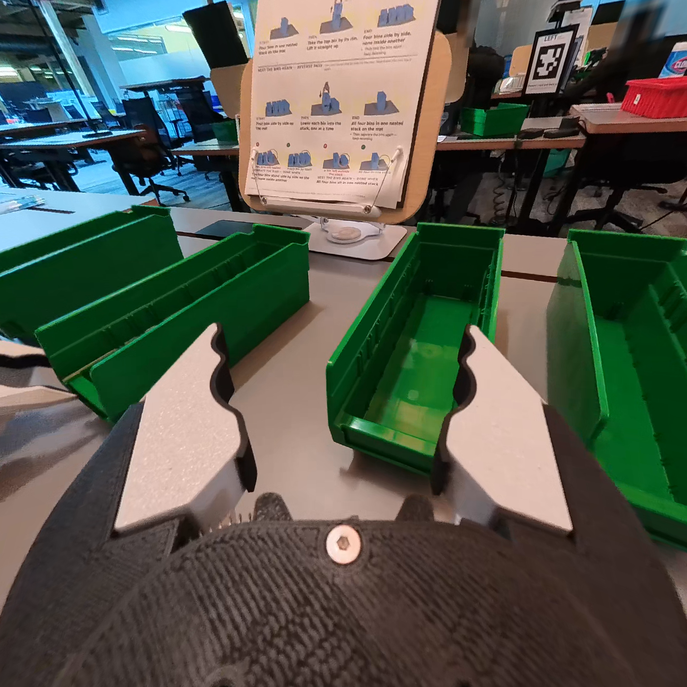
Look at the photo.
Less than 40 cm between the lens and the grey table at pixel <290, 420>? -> Yes
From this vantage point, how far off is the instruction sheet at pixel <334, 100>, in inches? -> Approx. 17.0 in
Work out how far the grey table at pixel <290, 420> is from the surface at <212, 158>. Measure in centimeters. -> Approx. 239.9 cm
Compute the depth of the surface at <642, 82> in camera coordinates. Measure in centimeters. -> Approx. 120.4 cm
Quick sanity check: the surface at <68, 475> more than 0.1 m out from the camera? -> Yes
